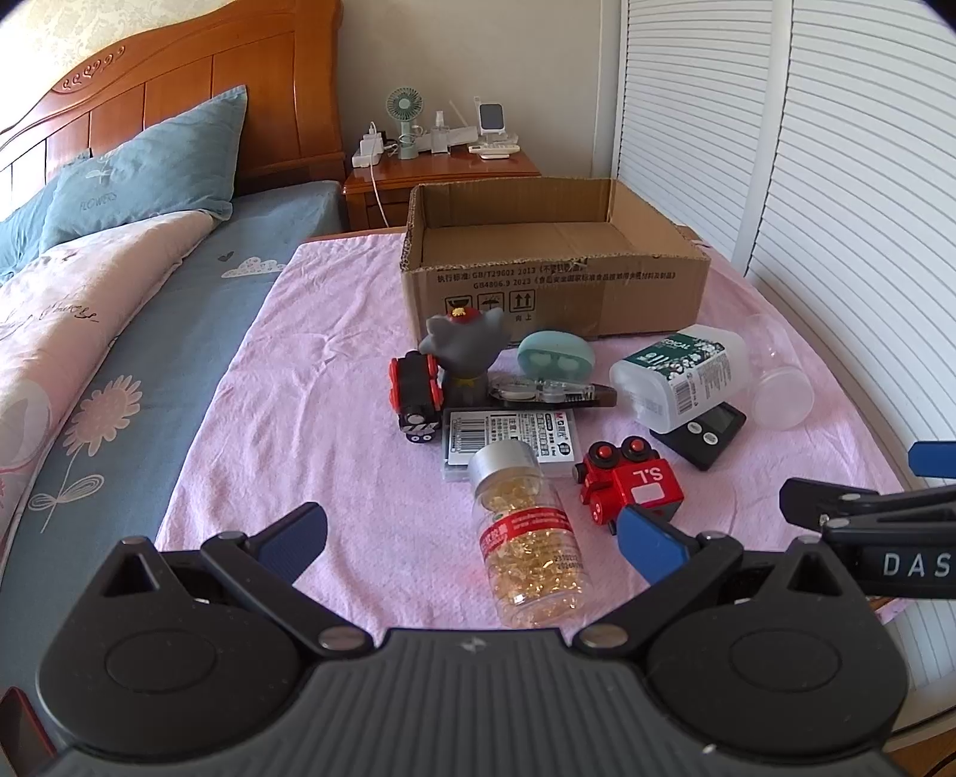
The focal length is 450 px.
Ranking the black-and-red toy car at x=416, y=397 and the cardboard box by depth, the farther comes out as the cardboard box.
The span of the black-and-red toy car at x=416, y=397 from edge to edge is 1.2 inches.
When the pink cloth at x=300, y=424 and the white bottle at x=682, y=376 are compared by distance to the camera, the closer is the white bottle.
